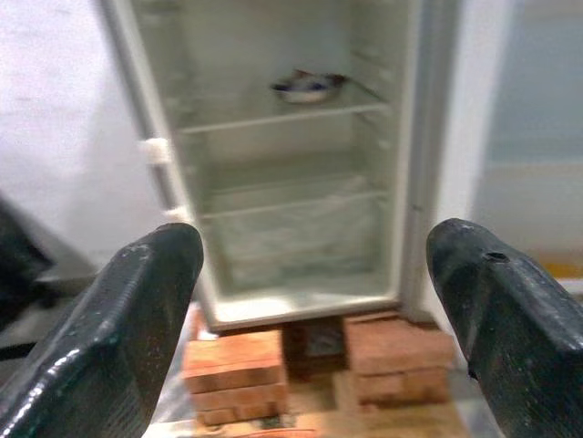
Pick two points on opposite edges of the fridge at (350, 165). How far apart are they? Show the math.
Physical size ≈ 47.4 cm
Edge pixels: (149, 165), (481, 165)
Apparent size = 481 - 149 = 332 px
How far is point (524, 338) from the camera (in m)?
0.06
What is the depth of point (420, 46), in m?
0.51
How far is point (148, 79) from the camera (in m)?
0.53
